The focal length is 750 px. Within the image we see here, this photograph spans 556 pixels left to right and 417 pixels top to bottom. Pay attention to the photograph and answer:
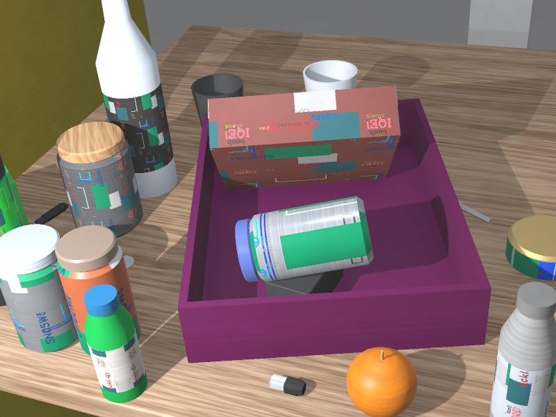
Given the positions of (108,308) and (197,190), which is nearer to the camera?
(108,308)

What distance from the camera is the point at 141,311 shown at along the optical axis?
0.84m

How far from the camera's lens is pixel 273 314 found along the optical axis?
73.0 cm

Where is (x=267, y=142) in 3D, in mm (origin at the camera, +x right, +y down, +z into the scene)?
(-12, -74, 849)

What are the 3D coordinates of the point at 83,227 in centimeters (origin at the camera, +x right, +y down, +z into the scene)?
(-19.3, 1.9, 74.7)

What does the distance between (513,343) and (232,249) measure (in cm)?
39.6

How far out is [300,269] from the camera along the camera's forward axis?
765mm

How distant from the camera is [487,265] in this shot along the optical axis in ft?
2.81

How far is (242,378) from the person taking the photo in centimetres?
74.4

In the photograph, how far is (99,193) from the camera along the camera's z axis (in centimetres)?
90.4

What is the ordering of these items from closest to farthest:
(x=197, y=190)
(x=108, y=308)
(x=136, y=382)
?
(x=108, y=308) → (x=136, y=382) → (x=197, y=190)

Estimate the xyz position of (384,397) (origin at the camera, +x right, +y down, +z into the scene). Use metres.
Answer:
(0.093, 0.165, 0.658)

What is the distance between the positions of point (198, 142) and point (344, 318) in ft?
1.61

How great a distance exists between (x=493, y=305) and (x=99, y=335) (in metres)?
0.41

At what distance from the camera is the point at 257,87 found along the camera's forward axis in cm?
128.1

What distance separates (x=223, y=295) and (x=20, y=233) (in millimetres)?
227

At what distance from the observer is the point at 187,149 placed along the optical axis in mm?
1123

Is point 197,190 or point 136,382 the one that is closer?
point 136,382

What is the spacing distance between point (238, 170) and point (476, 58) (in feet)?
1.92

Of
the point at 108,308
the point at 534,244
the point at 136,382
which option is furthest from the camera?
the point at 534,244

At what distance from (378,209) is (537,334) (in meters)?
0.38

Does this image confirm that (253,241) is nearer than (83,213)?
Yes

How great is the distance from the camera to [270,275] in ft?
2.53
